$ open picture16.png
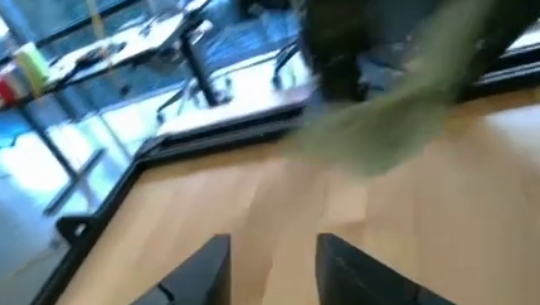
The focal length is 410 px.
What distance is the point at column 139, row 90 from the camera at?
About 11.6ft

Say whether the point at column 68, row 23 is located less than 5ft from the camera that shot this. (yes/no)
No

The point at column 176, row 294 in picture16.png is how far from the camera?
About 0.2ft

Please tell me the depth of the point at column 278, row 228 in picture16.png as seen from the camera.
About 1.5ft

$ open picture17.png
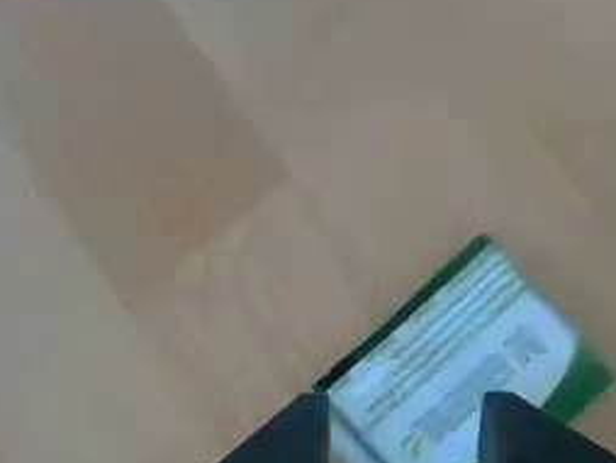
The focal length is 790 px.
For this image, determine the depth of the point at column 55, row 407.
About 0.6ft

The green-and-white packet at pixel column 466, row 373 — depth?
About 0.5ft

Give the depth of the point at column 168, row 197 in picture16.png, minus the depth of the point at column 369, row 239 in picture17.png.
1.5ft

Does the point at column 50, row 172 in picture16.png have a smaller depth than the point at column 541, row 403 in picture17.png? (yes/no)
No

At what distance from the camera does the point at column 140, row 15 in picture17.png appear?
About 0.6ft

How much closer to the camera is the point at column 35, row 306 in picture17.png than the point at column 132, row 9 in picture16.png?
10.4ft

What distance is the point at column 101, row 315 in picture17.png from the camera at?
About 0.6ft

